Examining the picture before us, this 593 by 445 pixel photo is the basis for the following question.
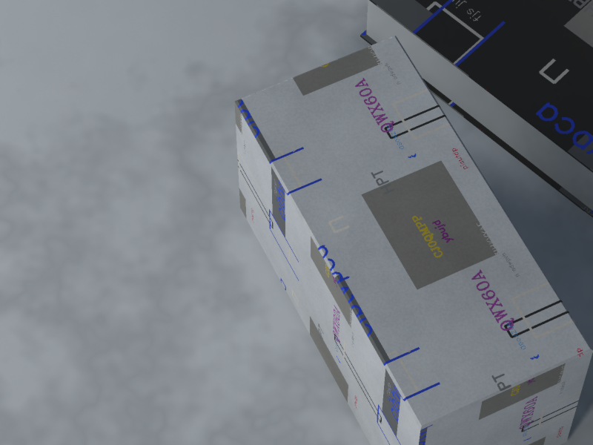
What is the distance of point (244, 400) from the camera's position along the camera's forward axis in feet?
2.293

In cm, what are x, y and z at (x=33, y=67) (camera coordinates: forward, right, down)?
(76.9, -10.2, -6.0)

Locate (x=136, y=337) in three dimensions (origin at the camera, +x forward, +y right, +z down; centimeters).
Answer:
(71.1, -5.8, 4.2)

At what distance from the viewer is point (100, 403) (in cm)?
69.8

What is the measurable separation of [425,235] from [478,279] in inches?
0.93

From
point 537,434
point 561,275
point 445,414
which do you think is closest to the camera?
point 445,414

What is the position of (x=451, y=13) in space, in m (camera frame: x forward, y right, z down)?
(0.747, 0.058, -0.079)

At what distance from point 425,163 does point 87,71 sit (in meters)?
0.169

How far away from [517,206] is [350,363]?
0.110 metres

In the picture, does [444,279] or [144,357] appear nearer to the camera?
[444,279]

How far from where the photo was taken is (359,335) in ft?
2.097

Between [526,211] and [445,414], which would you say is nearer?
[445,414]

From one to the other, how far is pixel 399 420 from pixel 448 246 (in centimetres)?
5.9

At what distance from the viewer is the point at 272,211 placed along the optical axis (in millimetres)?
688

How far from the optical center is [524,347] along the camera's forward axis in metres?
0.627

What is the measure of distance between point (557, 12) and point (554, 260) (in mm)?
96

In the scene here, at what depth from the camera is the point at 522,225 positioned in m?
0.734

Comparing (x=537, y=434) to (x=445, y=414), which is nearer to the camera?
(x=445, y=414)

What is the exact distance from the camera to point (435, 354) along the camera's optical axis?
0.626 meters

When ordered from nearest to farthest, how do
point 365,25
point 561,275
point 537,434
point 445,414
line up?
point 445,414 → point 537,434 → point 561,275 → point 365,25

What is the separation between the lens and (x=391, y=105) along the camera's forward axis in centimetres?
67.2

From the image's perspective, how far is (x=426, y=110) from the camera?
0.671 meters

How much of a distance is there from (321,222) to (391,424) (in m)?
0.070
